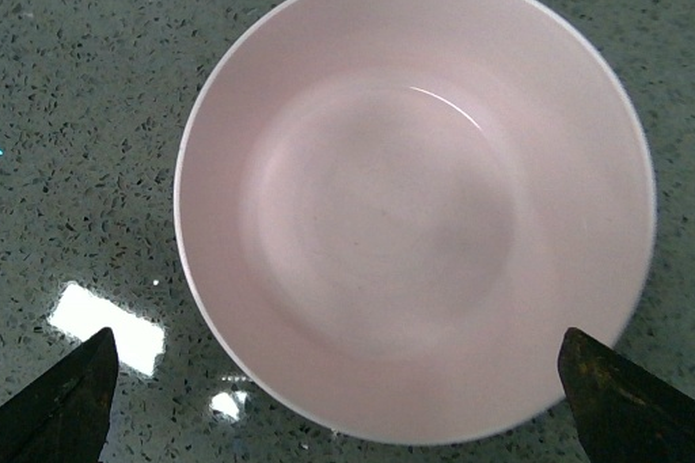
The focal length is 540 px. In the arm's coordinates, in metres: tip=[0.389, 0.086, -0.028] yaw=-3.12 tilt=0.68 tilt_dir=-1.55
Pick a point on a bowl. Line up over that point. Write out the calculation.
Bowl: pixel (413, 179)
Where the gripper would land: (306, 327)
Gap right in the image ≈ 0.034 m
Gap up in the image ≈ 0.048 m
Image right, in the arm's axes = (cos(yaw), sin(yaw)) = (cos(-3.12), sin(-3.12)) = (-1.000, -0.022)
Image up, in the arm's axes = (-sin(yaw), cos(yaw)) = (0.022, -1.000)
Move = gap right · image right + gap up · image up = 0.034 · (-1.000, -0.022) + 0.048 · (0.022, -1.000) = (-0.033, -0.049) m
Goal = tip + move = (0.389, 0.086) + (-0.033, -0.049) = (0.356, 0.037) m
Distance to move = √((-0.033)² + (-0.049)²) = 0.059 m
Lined up to begin with (within 0.02 m)? 0.059 ≥ 0.02, so no
